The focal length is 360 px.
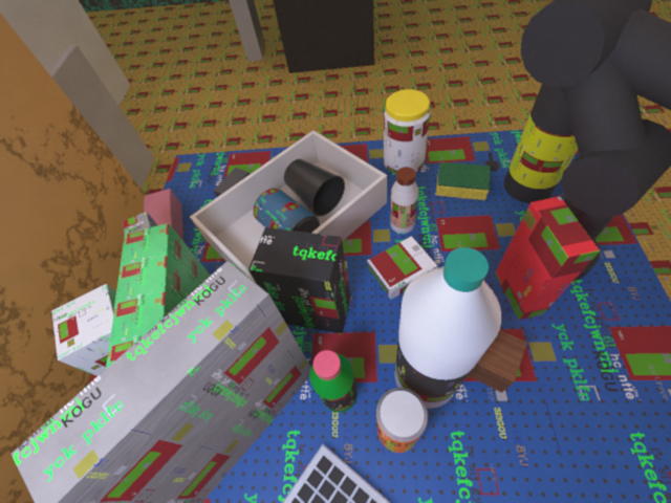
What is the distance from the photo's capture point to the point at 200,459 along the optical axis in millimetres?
396

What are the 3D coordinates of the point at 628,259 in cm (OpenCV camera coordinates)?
(47.8, 1.3, 59.0)

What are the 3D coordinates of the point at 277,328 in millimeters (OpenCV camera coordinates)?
(-60, 80, 376)

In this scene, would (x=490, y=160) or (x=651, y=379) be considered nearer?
(x=651, y=379)

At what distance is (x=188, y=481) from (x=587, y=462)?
0.48 m

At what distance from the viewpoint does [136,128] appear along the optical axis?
229.0 cm

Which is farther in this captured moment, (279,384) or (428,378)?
(279,384)

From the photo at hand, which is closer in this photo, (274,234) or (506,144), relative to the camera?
(274,234)

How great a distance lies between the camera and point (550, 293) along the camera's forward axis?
1.601ft

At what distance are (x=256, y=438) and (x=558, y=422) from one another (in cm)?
40.3

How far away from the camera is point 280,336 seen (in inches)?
15.42

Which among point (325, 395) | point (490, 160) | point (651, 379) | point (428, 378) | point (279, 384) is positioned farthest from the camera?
point (490, 160)

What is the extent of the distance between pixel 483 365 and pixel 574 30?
382mm

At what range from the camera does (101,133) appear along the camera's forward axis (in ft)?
5.54

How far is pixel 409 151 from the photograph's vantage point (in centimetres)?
68.9

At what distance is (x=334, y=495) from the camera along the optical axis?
1.453ft

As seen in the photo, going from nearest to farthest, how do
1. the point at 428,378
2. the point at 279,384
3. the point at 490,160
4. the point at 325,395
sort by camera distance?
1. the point at 428,378
2. the point at 325,395
3. the point at 279,384
4. the point at 490,160

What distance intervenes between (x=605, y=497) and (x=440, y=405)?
204 mm

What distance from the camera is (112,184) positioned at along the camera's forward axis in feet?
2.87

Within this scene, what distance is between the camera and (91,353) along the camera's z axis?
0.41 meters

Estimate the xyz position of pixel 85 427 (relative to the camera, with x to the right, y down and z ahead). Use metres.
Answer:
(-0.193, 0.136, 0.280)

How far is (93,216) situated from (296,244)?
0.60m

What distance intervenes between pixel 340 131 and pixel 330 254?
174.9 cm
